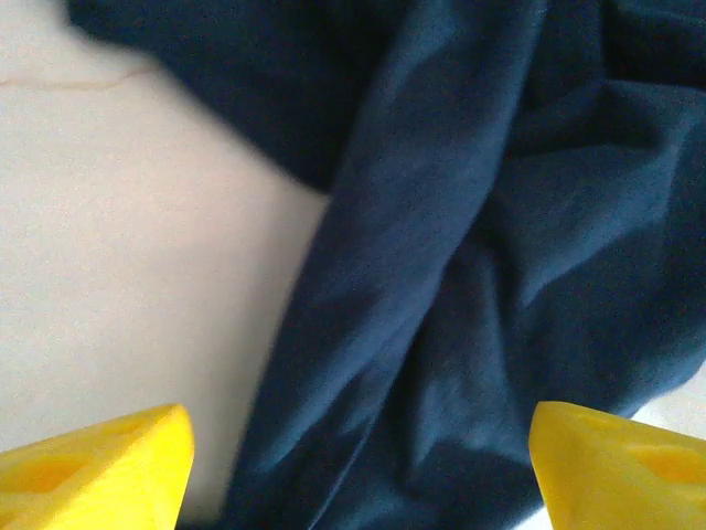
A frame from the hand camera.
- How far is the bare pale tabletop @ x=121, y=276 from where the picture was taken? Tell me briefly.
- Roughly 14.8 cm from the viewpoint.
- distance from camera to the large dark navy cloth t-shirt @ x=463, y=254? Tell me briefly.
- The camera is 17.4 cm from the large dark navy cloth t-shirt @ x=463, y=254.
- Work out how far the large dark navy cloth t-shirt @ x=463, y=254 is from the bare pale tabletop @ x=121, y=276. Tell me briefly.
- Roughly 12.7 cm in a straight line.
